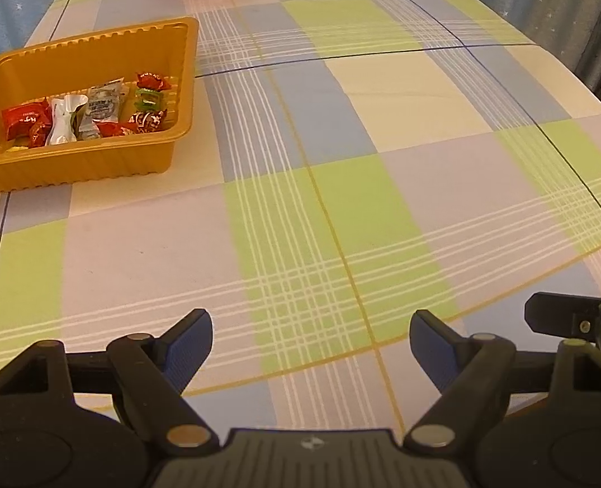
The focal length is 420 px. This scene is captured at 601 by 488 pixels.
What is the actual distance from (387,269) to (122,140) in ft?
0.756

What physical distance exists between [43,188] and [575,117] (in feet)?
2.092

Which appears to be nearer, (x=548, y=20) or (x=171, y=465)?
(x=171, y=465)

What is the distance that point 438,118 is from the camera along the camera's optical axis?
1.402ft

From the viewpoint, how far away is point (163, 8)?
0.561 m

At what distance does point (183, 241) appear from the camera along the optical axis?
1.075 feet

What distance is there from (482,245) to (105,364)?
319 mm

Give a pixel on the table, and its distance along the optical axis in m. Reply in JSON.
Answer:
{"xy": [378, 113], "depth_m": 0.427}

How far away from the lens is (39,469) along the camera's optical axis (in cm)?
4.8

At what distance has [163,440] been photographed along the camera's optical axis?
6.0 centimetres

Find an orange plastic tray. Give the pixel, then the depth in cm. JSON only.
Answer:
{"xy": [42, 166], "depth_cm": 31.1}

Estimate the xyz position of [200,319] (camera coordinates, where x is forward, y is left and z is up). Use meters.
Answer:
(0.136, 0.033, -0.025)

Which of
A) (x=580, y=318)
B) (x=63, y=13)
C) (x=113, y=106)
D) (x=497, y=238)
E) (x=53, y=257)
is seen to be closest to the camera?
(x=580, y=318)

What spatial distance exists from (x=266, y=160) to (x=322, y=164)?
0.053m

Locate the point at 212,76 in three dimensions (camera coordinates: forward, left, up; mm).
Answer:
(455, 105, 195)

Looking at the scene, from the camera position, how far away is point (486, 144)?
40.8 cm

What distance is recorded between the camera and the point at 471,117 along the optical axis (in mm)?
433

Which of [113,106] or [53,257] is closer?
[53,257]

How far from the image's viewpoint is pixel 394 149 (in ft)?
1.301
